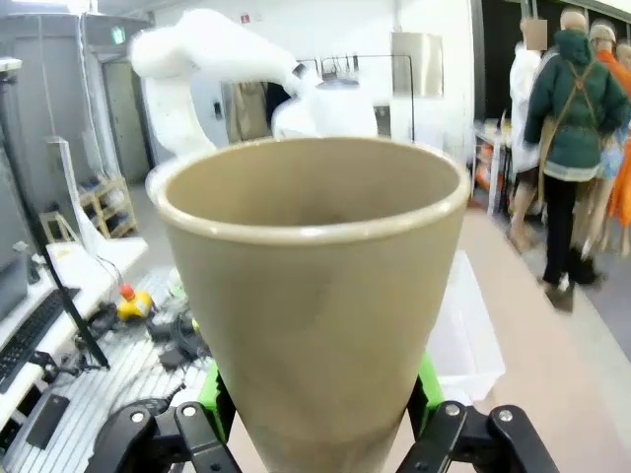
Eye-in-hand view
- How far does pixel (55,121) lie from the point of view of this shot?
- 2.484 m.
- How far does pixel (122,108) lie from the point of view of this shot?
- 4.211 m.
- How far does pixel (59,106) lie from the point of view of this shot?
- 2.511 m.
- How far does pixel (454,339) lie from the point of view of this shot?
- 0.547 m.
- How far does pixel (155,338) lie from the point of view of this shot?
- 0.808 m.
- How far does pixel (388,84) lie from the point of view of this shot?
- 3.662 m.
